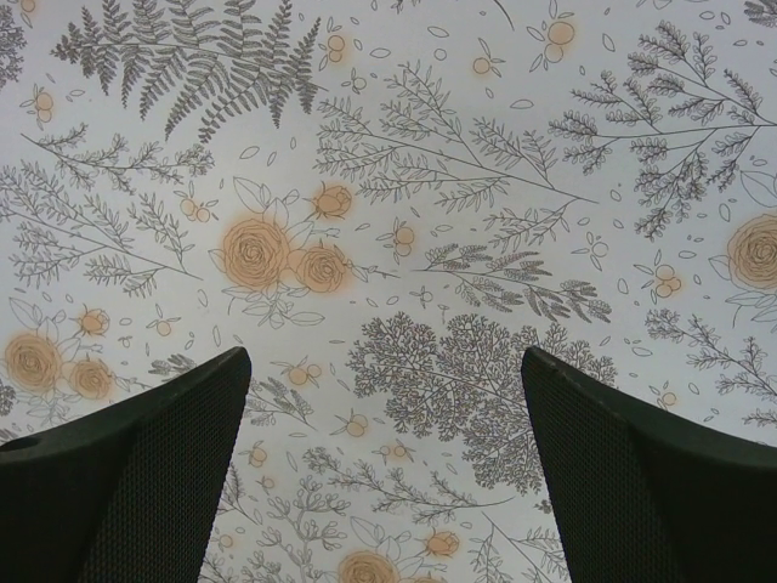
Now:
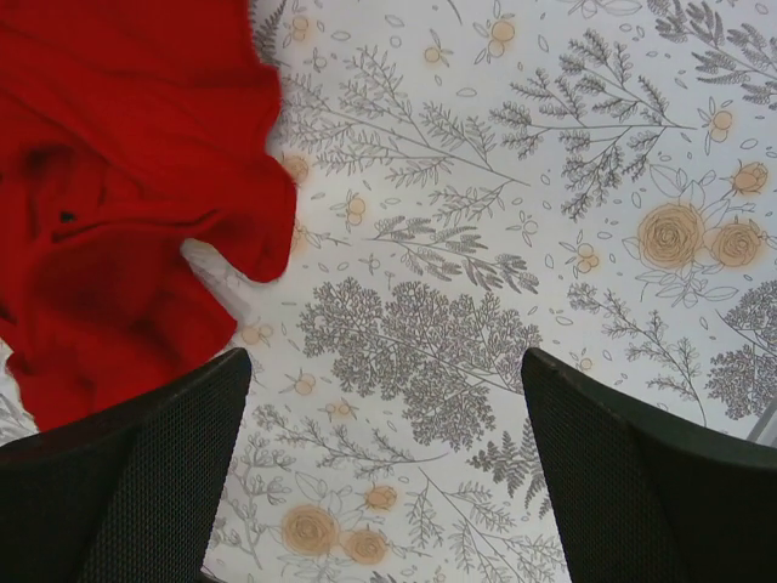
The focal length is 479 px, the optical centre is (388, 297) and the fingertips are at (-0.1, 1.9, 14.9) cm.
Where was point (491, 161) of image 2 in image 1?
[553, 179]
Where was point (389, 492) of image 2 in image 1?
[450, 538]
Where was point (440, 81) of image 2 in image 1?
[491, 94]
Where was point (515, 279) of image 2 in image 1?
[584, 308]
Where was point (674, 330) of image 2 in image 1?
[775, 359]
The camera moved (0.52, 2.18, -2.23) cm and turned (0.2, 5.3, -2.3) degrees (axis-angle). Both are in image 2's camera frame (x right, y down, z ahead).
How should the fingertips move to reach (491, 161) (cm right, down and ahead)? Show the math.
In image 1: (553, 179)
Lens distortion: small
Corrected for the turn = (553, 179) rotated by (-0.2, -5.3, 2.3) degrees = (509, 190)
Disparity in y = 190 - 161 = 29 px
Pixels from centre = 190 - 297 = -107 px
Depth = (focal length * move down - pixels from centre * move ahead) / disparity = (479 * 2.18 - (-107) * (-2.23)) / 29 = (1044.22 - 238.61) / 29 = 805.61 / 29 = 27.8 cm
Right of the camera = (x - centre x) * depth / focal length = (491 - 388) * 27.8 / 479 = 6.0 cm
Down from the camera = (y - centre y) * depth / focal length = (161 - 297) * 27.8 / 479 = -7.9 cm
Offset = (right, down, depth) - fingertips = (6.0, -7.9, 27.8) - (-0.1, 1.9, 14.9) = (6.1, -9.8, 12.9) cm
Would closing now pinch that exact spot? no
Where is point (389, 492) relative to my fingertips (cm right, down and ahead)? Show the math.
In image 1: (450, 538)
Lens distortion: small
Corrected for the turn = (450, 538) rotated by (-0.2, -5.3, 2.3) degrees = (396, 540)
Disparity in y = 540 - 492 = 48 px
Pixels from centre = 540 - 297 = 243 px
Depth = (focal length * move down - pixels from centre * move ahead) / disparity = (479 * 2.18 - 243 * (-2.23)) / 48 = (1044.22 - (-541.89)) / 48 = 1586.11 / 48 = 33.0 cm
Right of the camera = (x - centre x) * depth / focal length = (389 - 388) * 33.0 / 479 = 0.1 cm
Down from the camera = (y - centre y) * depth / focal length = (492 - 297) * 33.0 / 479 = 13.4 cm
Offset = (right, down, depth) - fingertips = (0.1, 13.4, 33.0) - (-0.1, 1.9, 14.9) = (0.2, 11.5, 18.1) cm
Would closing now pinch that exact spot? no
